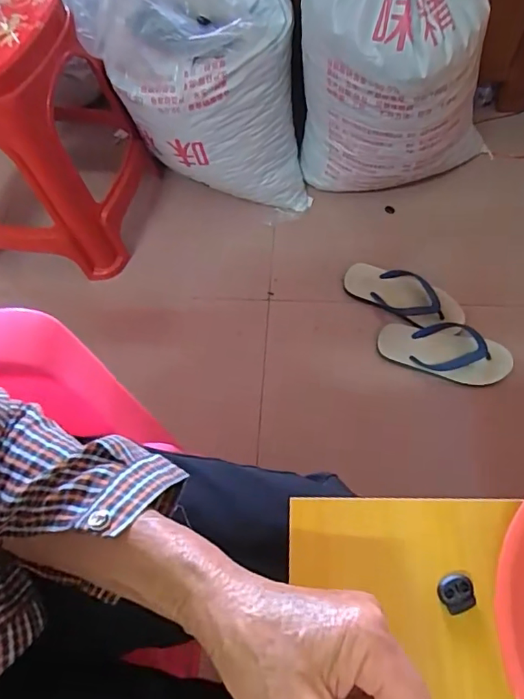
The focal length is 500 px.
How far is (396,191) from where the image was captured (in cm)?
102.9

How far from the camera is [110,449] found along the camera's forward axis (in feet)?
1.169

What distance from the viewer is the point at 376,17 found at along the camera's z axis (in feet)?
2.242

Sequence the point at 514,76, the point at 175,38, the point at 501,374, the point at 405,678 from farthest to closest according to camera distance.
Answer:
the point at 514,76, the point at 501,374, the point at 175,38, the point at 405,678

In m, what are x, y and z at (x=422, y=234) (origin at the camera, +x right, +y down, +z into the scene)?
(0.337, -0.242, 0.992)

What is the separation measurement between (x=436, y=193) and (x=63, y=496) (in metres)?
0.964

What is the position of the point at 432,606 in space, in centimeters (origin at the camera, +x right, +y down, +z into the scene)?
(10.7, 15.5, 32.2)

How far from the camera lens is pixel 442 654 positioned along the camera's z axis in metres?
0.313

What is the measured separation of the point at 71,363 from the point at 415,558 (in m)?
0.319

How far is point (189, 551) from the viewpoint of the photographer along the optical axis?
29.9 cm

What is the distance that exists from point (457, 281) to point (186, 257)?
0.555m

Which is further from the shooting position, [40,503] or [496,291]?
[496,291]

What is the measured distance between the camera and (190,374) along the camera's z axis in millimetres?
929

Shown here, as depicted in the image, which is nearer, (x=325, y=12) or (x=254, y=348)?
(x=325, y=12)

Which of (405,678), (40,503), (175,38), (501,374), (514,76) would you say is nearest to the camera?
(405,678)

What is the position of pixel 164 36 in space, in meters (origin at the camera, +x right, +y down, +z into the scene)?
(-0.138, -0.448, 0.670)

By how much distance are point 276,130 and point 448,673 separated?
0.881 metres

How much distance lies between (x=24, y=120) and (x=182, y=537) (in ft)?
2.284

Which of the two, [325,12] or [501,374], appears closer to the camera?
[325,12]

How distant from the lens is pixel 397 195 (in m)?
1.028

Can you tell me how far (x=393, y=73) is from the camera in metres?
0.710

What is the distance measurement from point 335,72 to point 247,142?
21.0 cm

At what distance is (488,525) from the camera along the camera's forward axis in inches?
13.05
